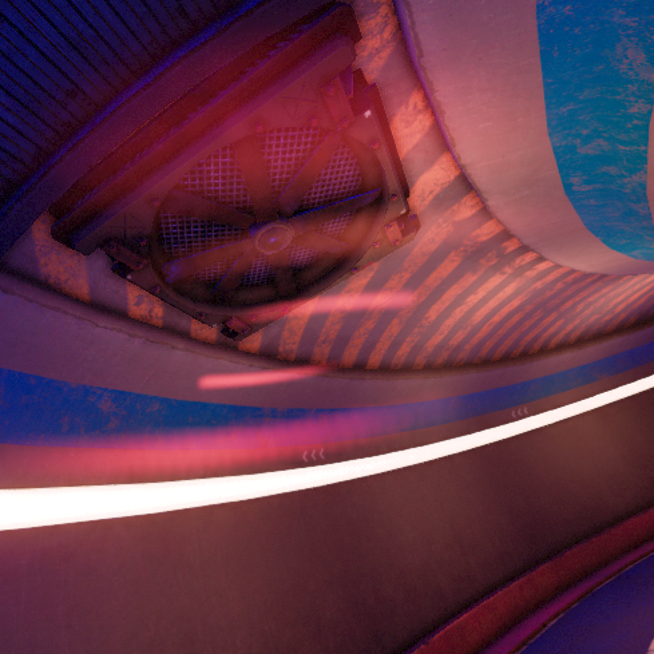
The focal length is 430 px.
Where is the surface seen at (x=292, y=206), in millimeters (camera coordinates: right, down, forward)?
(-753, -2433, 8820)

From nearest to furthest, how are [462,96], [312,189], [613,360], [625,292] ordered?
[462,96] → [312,189] → [625,292] → [613,360]

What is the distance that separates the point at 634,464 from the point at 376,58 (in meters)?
31.2

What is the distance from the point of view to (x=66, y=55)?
5478 millimetres

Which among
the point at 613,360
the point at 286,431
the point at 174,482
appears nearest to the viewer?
the point at 174,482

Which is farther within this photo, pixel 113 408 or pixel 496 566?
pixel 496 566

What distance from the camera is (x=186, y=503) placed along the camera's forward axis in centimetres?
1274

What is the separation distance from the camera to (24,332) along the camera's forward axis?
26.2ft

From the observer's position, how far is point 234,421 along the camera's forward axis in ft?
46.8

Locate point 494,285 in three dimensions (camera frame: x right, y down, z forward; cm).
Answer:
(654, -159, 1775)

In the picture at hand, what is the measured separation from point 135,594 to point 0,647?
300 centimetres

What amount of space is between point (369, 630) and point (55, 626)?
1096 cm

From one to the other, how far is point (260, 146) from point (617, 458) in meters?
30.9

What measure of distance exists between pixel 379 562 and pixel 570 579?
11580 mm

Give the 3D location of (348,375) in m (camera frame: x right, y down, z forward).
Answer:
(0.80, 2.04, 17.83)

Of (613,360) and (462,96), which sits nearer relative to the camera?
(462,96)

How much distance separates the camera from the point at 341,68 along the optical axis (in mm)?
6451

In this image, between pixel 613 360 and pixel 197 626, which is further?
pixel 613 360

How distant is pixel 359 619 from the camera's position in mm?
14838

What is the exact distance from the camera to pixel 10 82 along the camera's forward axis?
541cm

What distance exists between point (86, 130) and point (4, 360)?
496cm

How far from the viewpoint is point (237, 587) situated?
39.5 ft

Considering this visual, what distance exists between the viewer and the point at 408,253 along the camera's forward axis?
1338 centimetres
